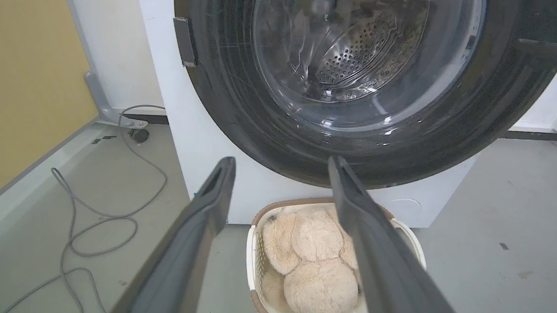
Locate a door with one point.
<269, 146>
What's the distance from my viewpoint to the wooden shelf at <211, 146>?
wooden shelf not visible
